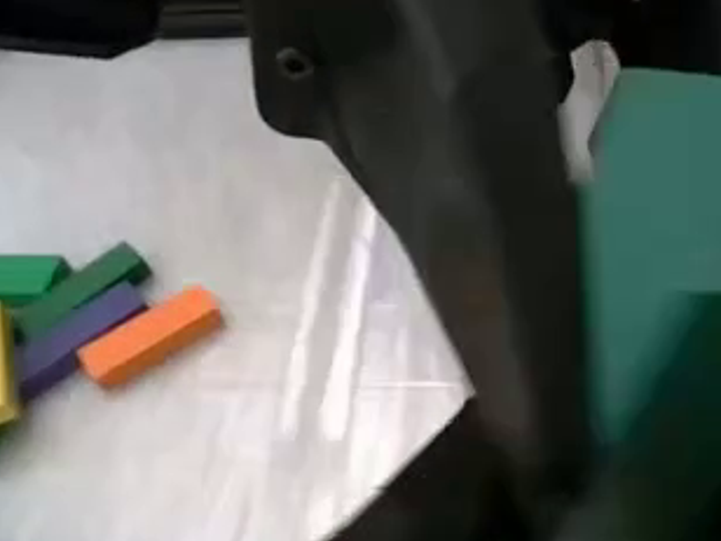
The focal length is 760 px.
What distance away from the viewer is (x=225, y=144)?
0.548 meters

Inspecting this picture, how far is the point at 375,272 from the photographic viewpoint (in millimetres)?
445

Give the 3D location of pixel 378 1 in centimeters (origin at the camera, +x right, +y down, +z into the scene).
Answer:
(0.2, -2.9, 8.4)

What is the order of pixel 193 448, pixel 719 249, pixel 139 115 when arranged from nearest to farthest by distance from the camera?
pixel 719 249, pixel 193 448, pixel 139 115

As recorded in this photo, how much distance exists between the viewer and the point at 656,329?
53 mm

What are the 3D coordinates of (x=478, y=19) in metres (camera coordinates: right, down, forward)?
(0.012, -0.025, 0.076)

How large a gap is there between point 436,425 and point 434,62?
0.313 m

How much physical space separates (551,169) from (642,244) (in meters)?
0.018

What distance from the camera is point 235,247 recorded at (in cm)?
48.0

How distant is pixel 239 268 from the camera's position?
0.467 m

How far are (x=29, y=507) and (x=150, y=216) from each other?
0.643ft

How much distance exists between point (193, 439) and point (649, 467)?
0.354m

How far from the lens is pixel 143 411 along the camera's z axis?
411 millimetres

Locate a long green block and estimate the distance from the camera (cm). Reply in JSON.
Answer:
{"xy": [710, 289], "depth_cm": 4.9}

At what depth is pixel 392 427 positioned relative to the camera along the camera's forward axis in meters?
0.376

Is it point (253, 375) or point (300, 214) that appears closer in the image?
point (253, 375)

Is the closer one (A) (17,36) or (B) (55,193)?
(A) (17,36)

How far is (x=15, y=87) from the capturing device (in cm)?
63.8
